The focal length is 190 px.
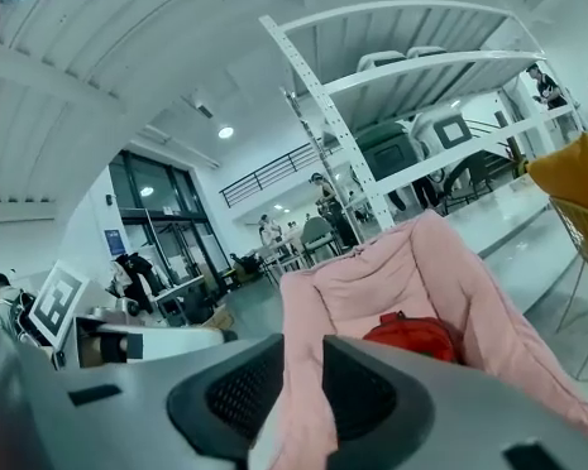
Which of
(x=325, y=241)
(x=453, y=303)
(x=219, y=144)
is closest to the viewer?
(x=453, y=303)

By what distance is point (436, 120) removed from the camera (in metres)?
0.713

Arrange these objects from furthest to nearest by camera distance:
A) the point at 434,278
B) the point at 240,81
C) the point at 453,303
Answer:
the point at 240,81 → the point at 434,278 → the point at 453,303

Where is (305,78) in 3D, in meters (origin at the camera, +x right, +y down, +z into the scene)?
(0.038, -0.591, 0.612)

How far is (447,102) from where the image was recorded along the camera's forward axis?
39.66 inches

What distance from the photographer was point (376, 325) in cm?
55.2

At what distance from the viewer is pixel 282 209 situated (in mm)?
6223

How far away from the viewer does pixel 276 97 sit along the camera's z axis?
16.447 ft

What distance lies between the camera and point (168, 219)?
4.306m

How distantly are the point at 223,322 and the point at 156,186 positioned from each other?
4296 mm

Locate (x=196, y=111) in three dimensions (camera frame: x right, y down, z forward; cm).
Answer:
(-251.7, -319.3, 420.8)

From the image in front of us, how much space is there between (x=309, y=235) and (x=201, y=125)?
4765mm

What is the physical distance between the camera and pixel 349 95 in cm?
68.7

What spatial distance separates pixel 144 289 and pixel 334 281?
9.508 feet

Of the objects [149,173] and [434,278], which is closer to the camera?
[434,278]

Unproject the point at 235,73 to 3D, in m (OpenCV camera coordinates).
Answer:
(-1.357, -3.716, 3.606)

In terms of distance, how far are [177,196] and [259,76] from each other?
394.9 centimetres

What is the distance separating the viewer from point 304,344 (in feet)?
1.739

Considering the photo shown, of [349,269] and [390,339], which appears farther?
[349,269]

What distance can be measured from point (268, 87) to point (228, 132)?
1848 millimetres

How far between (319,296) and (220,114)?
19.218ft

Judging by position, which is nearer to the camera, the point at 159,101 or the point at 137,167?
the point at 159,101

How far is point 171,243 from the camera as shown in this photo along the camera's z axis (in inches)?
165.26
